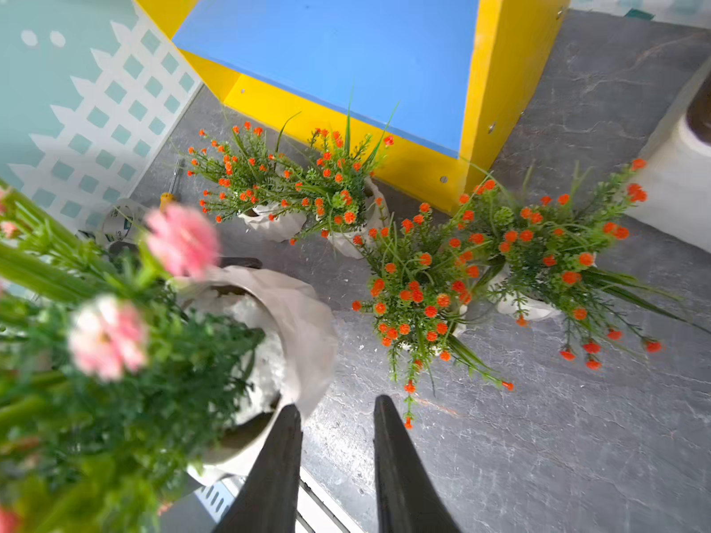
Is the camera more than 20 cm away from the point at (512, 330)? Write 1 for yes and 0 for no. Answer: 1
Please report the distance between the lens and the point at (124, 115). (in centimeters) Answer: 57.3 cm
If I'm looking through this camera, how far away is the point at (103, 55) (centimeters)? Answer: 50.5 cm
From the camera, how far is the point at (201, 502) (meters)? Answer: 0.399 m
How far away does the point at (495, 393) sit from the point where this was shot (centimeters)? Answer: 35.9 cm
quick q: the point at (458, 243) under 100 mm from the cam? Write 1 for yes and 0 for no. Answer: 0
